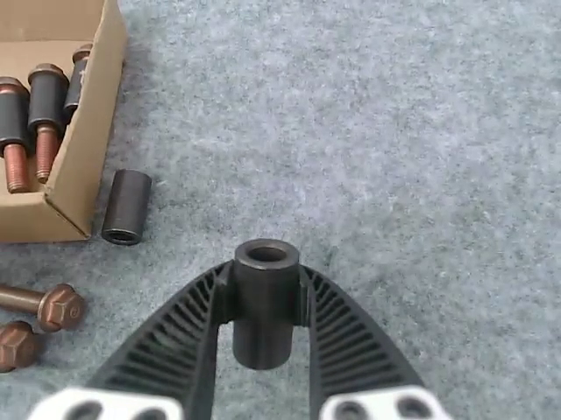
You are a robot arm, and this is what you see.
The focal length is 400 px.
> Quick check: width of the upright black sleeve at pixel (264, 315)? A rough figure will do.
Best guess: 2 centimetres.
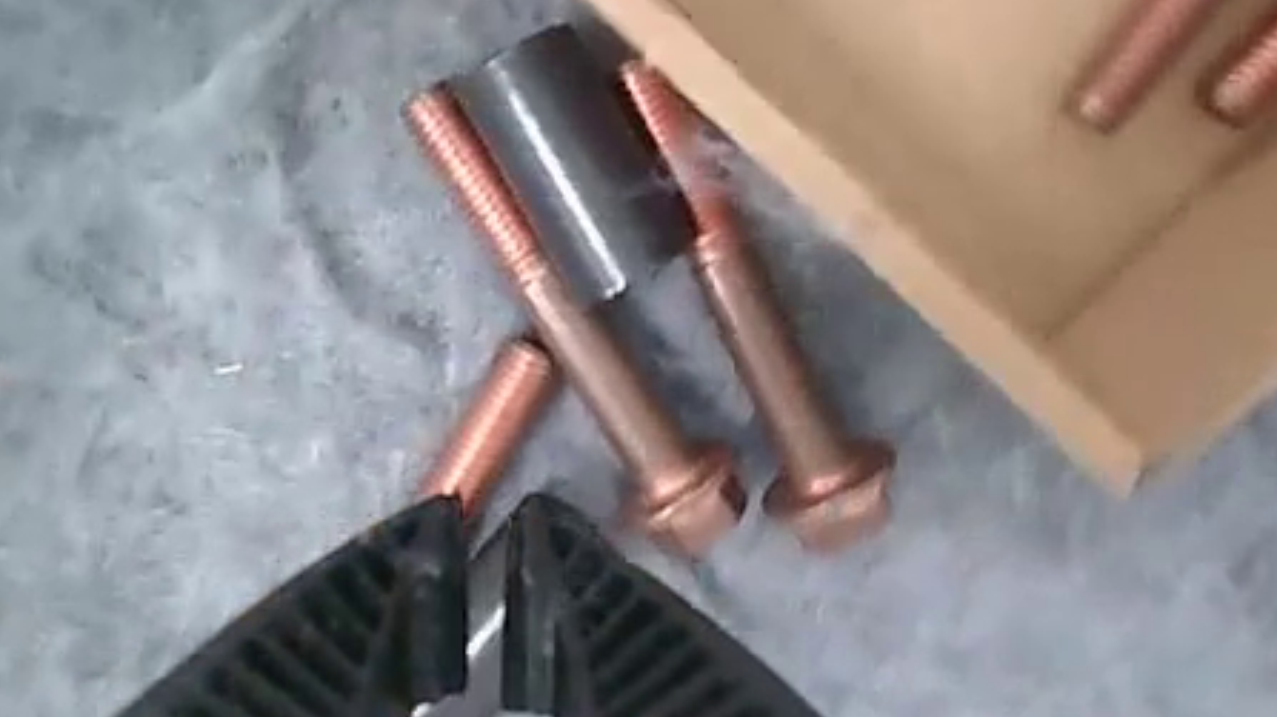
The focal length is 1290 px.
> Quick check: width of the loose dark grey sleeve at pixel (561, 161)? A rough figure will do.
Best guess: 2 centimetres.
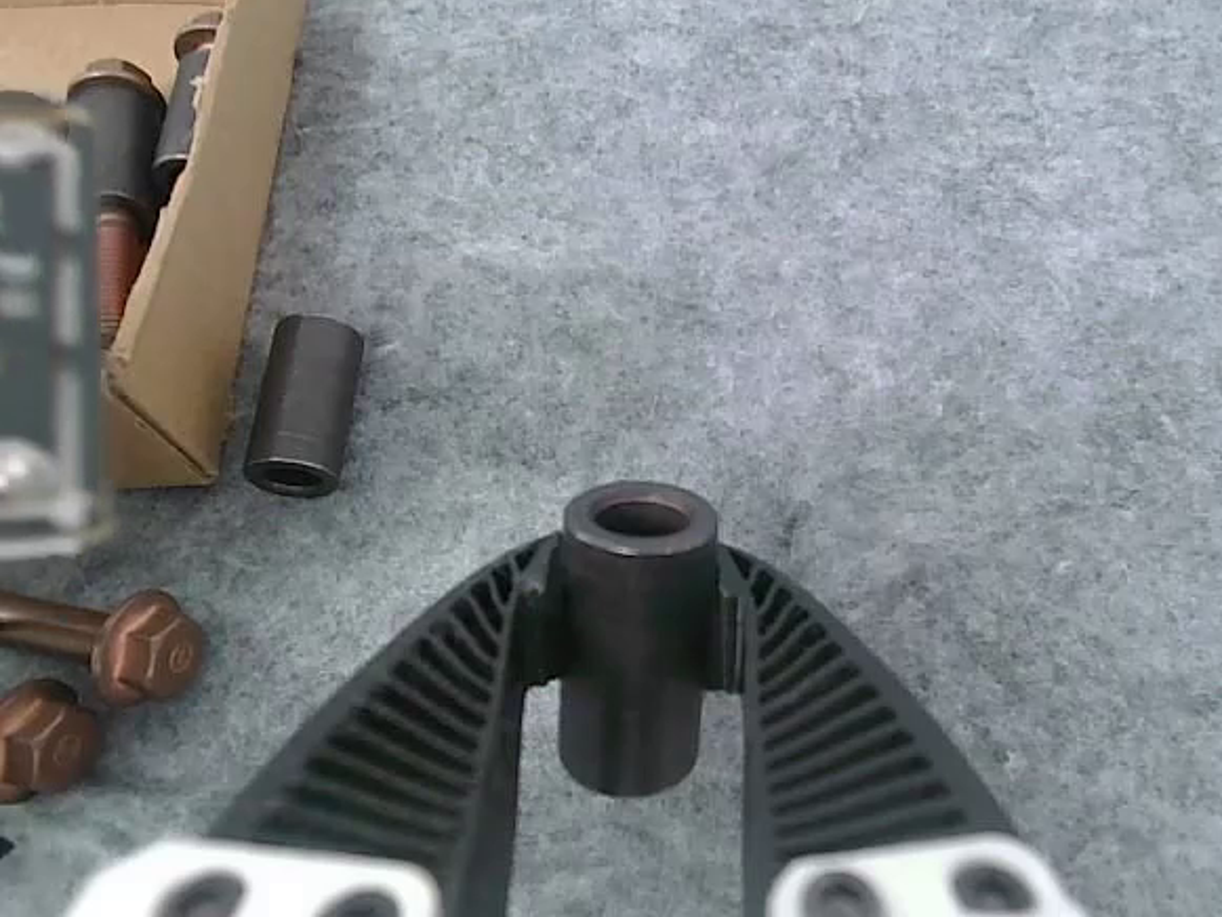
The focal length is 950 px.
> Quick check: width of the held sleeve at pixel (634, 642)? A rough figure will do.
Best guess: 2 centimetres.
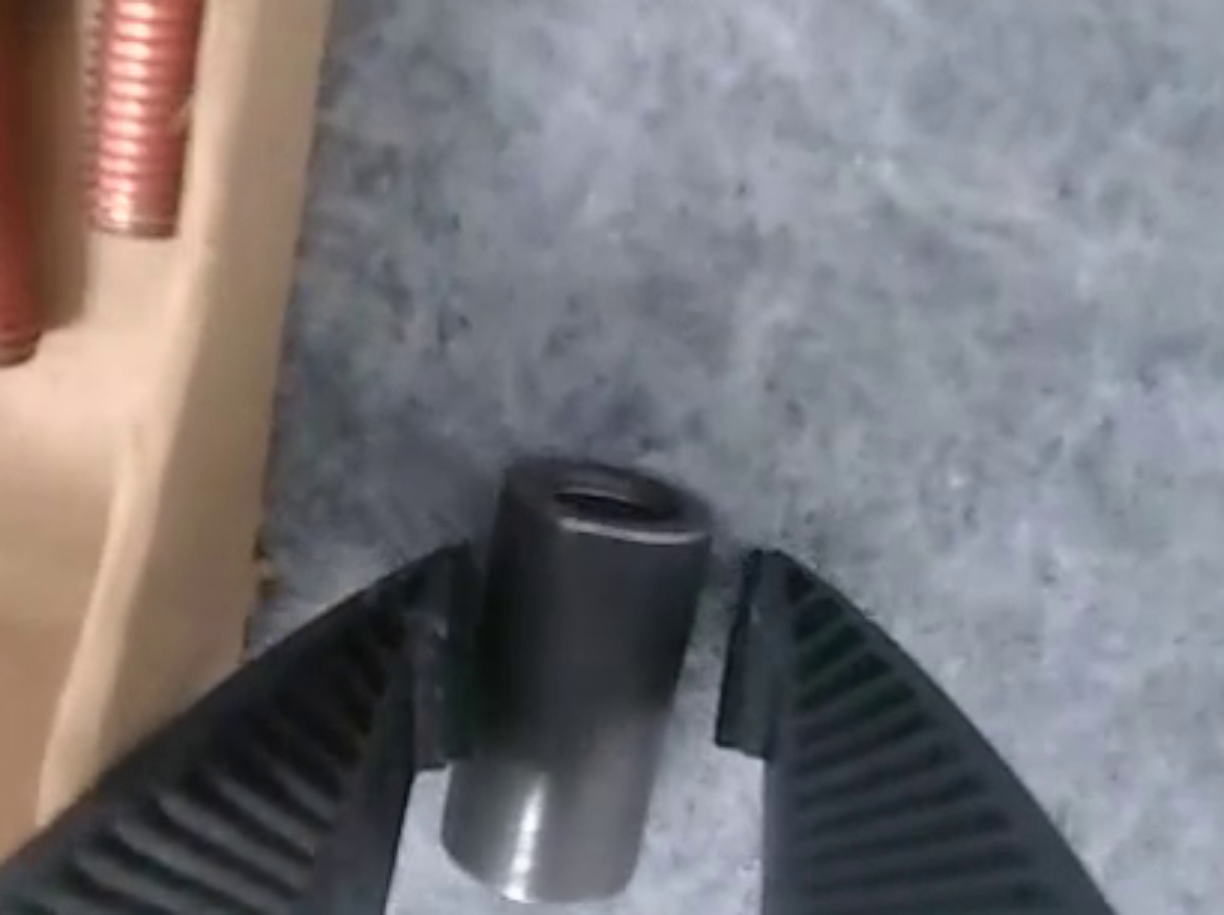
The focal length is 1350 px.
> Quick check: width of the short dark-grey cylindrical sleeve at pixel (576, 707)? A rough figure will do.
Best guess: 2 centimetres.
